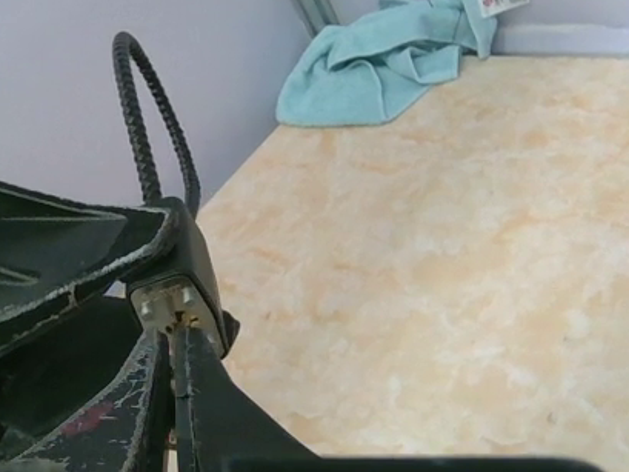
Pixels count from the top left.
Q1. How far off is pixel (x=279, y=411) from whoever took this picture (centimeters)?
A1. Around 55.0 cm.

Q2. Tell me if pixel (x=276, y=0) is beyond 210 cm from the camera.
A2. no

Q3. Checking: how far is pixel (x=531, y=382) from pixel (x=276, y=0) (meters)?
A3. Around 0.614 m.

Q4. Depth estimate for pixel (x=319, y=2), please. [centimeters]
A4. Depth: 91.7 cm.

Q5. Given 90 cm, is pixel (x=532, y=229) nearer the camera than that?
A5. yes

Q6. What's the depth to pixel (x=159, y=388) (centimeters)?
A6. Around 10.5 cm.

